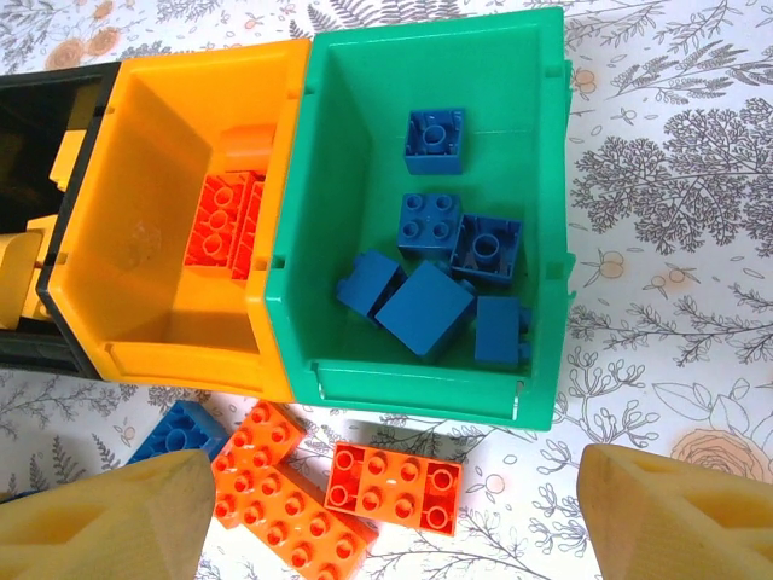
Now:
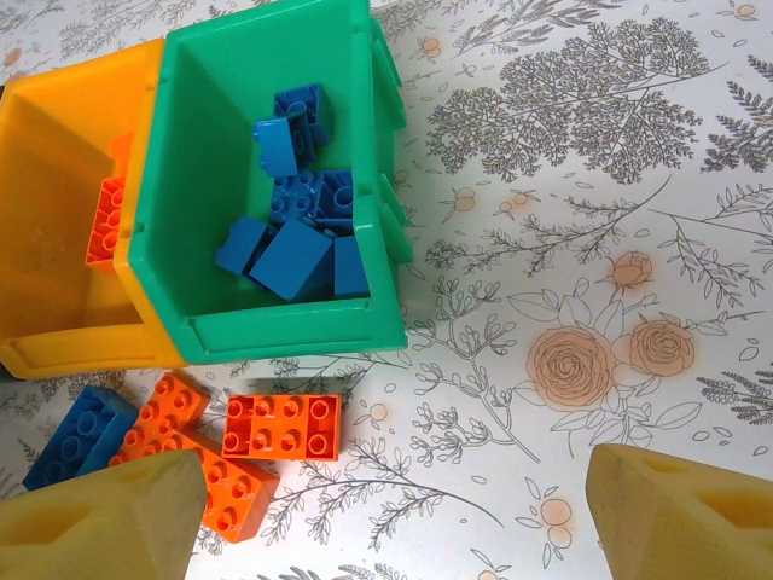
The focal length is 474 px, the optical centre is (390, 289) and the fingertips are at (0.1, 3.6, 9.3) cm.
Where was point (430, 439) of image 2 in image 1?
[551, 525]
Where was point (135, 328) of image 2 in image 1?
[249, 357]
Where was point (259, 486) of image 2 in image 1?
[363, 546]
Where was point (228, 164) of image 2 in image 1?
[352, 183]
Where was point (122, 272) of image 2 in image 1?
[253, 306]
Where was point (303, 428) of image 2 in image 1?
[420, 495]
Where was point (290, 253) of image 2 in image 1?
[425, 302]
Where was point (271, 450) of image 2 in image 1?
[382, 511]
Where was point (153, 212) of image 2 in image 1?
[294, 247]
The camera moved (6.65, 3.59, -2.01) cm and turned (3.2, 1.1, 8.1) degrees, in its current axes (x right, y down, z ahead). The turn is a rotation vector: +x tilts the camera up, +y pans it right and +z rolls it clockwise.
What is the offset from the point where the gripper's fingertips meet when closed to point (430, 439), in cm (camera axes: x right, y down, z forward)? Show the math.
In image 1: (551, 525)
Lens distortion: small
With the camera's turn undone = (551, 525) rotated by (-3.2, -1.1, -8.1) degrees = (579, 532)
Shift in x = 579 - 430 = 149 px
Pixels from centre = 579 - 390 = 189 px
Depth = (focal length * move right - pixels from centre * move ahead) / shift = (474 * 6.65 - 189 * (-2.01)) / 149 = (3152.1 - (-379.89)) / 149 = 3531.99 / 149 = 23.7 cm
Right of the camera = (x - centre x) * depth / focal length = (430 - 390) * 23.7 / 474 = 2.0 cm
Down from the camera = (y - centre y) * depth / focal length = (439 - 289) * 23.7 / 474 = 7.5 cm
From the fingertips = (right, down, depth) - fingertips = (2.0, 7.5, 23.7) - (0.1, 3.6, 9.3) = (1.9, 3.9, 14.4) cm
Would closing now pinch that exact spot? no
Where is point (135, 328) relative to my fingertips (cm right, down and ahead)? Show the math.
In image 1: (249, 357)
Lens distortion: small
With the camera's turn undone = (249, 357) rotated by (-3.2, -1.1, -8.1) degrees = (251, 405)
Shift in x = 251 - 135 = 116 px
Pixels from centre = 251 - 390 = -139 px
Depth = (focal length * move right - pixels from centre * move ahead) / shift = (474 * 6.65 - (-139) * (-2.01)) / 116 = (3152.1 - 279.39) / 116 = 2872.71 / 116 = 24.8 cm
Right of the camera = (x - centre x) * depth / focal length = (135 - 390) * 24.8 / 474 = -13.3 cm
Down from the camera = (y - centre y) * depth / focal length = (328 - 289) * 24.8 / 474 = 2.0 cm
From the fingertips = (right, down, depth) - fingertips = (-13.3, 2.0, 24.8) - (0.1, 3.6, 9.3) = (-13.4, -1.6, 15.5) cm
Would closing now pinch that exact spot? no
